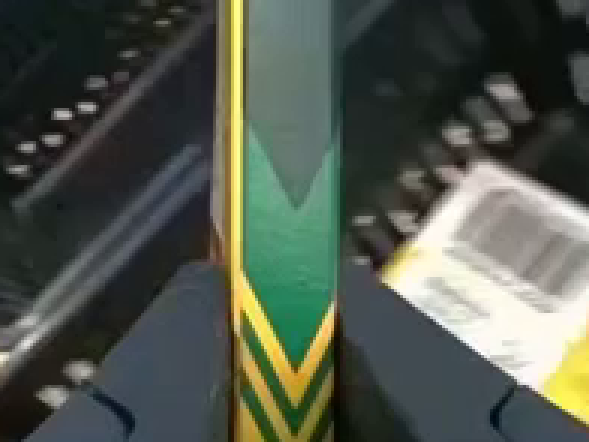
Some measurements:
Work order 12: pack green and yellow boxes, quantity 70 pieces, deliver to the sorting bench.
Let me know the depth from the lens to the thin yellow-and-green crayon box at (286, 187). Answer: The range from the camera to the thin yellow-and-green crayon box at (286, 187) is 91 mm.
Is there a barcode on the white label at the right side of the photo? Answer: Yes, the white label on the right has a barcode on it.
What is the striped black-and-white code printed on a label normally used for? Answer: Scanning to identify a product
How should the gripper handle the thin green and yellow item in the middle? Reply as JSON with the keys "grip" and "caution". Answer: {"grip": "hold it gently between the two fingers on its flat sides", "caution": "avoid squeezing hard enough to crush or dent it"}
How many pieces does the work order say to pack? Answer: 70 pieces
